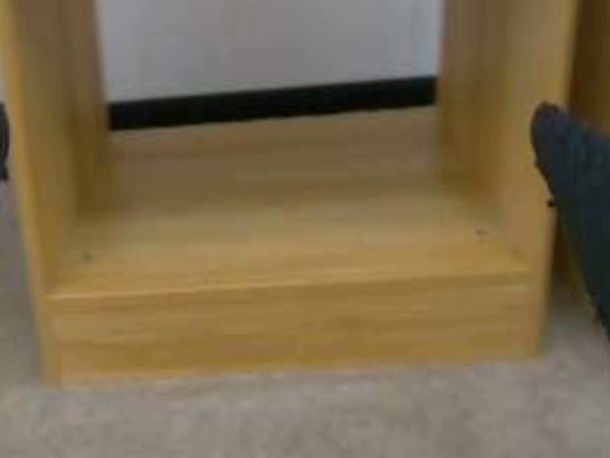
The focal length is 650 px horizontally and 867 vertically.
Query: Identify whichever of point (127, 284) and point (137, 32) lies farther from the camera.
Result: point (137, 32)
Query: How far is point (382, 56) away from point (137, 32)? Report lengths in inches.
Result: 19.8
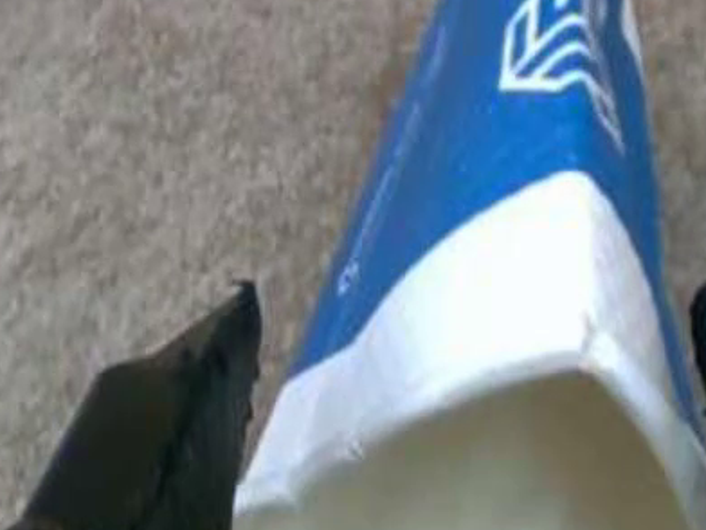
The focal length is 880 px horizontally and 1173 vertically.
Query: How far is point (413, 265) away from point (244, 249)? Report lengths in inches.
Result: 4.0
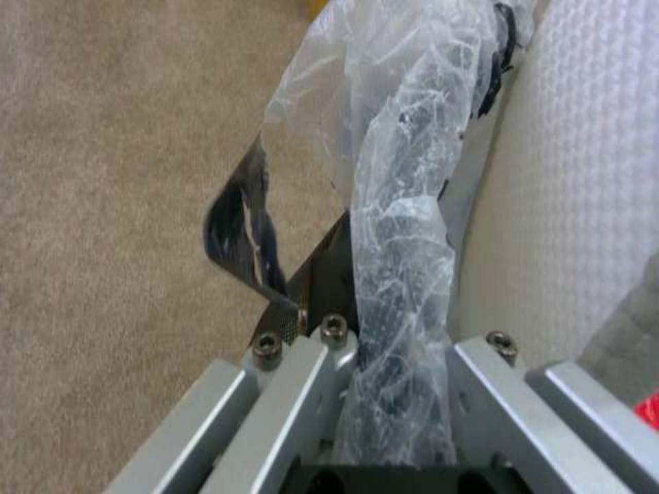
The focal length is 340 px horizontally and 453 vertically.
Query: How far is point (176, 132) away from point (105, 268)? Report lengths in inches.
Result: 7.7
